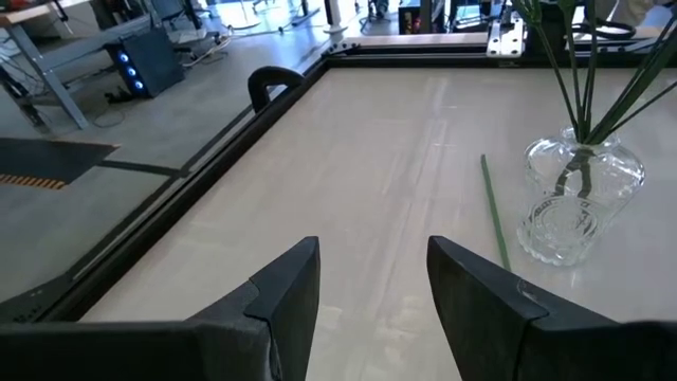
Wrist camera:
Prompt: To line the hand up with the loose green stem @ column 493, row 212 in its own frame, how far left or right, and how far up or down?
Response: right by 0.131 metres and down by 0.070 metres

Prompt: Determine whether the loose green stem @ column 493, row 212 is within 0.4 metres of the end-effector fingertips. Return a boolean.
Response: true

